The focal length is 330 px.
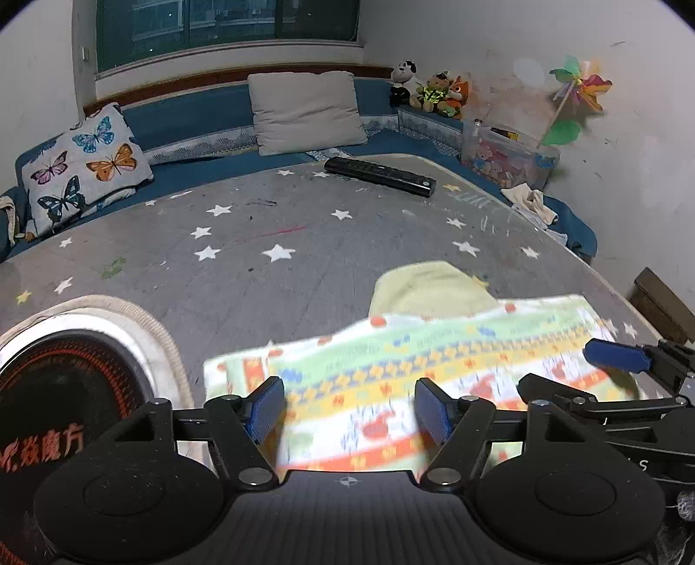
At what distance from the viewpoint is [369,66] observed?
72.07 inches

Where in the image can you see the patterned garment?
(417, 370)

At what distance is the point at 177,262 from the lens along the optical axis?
27.9 cm

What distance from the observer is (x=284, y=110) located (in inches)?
54.78

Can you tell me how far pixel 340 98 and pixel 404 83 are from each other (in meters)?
0.563

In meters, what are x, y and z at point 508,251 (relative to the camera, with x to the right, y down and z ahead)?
(0.180, -0.061, 0.335)

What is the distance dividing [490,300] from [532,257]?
0.148 meters

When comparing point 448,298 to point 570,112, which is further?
point 570,112

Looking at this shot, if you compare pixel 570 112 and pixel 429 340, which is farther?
pixel 570 112

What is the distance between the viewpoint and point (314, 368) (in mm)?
186

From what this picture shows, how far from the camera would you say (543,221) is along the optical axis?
1.022 meters

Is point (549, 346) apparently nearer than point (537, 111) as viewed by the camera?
Yes

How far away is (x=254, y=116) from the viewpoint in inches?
55.86

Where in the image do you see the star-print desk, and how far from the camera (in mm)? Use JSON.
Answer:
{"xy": [269, 261], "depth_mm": 287}

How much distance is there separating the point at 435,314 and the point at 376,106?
190.6cm

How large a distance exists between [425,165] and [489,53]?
1.423 metres

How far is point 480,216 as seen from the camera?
391 millimetres

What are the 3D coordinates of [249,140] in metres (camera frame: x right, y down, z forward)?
(-0.537, -0.873, 1.492)

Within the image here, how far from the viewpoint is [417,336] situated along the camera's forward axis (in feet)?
0.664
